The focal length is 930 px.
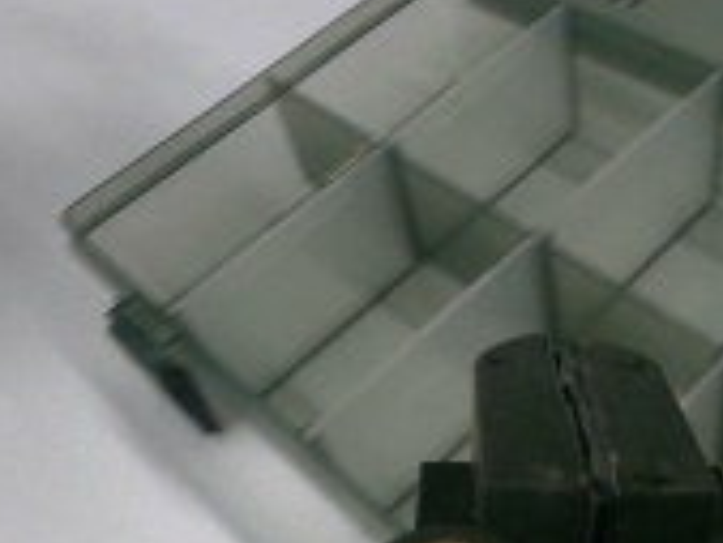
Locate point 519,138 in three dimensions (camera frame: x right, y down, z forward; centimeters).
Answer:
(4.4, -3.6, 25.5)

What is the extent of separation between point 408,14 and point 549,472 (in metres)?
0.215

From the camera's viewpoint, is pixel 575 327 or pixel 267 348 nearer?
pixel 575 327

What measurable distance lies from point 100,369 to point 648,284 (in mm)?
145

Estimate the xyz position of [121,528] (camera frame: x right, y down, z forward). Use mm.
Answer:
(-56, 61, 221)

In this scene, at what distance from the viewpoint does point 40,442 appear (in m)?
0.244

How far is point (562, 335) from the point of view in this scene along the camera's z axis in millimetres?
214

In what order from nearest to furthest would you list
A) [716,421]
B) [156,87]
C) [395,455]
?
[716,421], [395,455], [156,87]

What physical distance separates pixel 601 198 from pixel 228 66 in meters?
0.172

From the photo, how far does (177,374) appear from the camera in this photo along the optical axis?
0.211m

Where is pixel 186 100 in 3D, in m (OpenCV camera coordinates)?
(-0.057, -0.056, 0.326)

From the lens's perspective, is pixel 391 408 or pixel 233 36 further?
pixel 233 36

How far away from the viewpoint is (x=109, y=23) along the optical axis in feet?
1.210

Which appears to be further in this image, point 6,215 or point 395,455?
point 6,215

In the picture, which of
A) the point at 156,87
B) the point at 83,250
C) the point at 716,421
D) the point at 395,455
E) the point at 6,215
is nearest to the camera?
the point at 716,421

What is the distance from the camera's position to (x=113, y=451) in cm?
23.7

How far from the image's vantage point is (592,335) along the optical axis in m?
0.202

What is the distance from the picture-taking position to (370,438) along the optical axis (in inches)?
7.29

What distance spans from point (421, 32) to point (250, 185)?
0.067m

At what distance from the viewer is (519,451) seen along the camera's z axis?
78 millimetres

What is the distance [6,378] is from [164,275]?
0.053 meters

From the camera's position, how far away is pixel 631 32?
229 mm
